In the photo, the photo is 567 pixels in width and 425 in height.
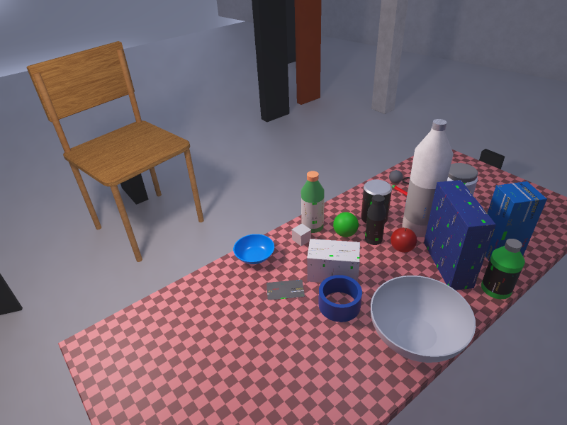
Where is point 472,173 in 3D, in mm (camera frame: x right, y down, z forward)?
(498, -104, 1104)

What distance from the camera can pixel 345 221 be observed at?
3.546 ft

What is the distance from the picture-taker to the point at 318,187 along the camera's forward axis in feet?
3.51

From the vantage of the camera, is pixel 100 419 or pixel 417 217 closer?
pixel 100 419

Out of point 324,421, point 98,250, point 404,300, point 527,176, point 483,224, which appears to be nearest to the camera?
point 324,421

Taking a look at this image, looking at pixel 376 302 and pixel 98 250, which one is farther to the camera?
pixel 98 250

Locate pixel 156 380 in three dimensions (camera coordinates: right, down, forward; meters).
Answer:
(-0.246, 0.327, 0.814)

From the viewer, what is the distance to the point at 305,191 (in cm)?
107.5

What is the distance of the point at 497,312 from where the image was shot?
2.982 feet

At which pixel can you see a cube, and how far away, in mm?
(301,234), 1083 mm

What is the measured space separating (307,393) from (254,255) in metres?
0.39

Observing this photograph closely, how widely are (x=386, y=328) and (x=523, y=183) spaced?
0.47m

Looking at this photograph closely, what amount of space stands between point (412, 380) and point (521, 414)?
0.83m

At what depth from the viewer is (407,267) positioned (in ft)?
3.37

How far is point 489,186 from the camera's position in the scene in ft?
4.20

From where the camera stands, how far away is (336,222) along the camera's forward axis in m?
1.09

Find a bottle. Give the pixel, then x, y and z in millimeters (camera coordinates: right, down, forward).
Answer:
[312, 203], at (76, -23, 1081)

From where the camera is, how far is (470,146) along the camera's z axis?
8.879 feet

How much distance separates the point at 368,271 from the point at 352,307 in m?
0.16
